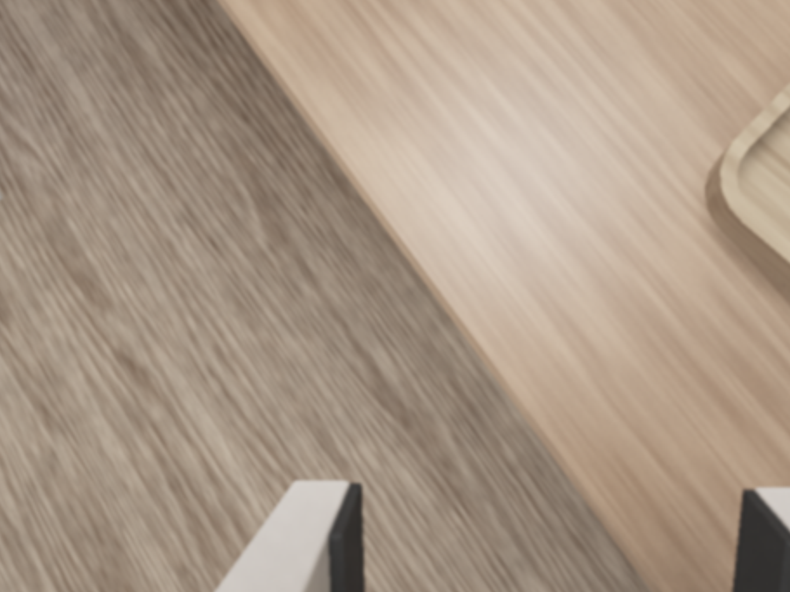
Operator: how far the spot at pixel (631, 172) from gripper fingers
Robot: approximately 10.7 cm
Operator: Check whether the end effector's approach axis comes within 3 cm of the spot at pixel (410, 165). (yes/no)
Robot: no
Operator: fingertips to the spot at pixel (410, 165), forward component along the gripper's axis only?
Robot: approximately 8.5 cm
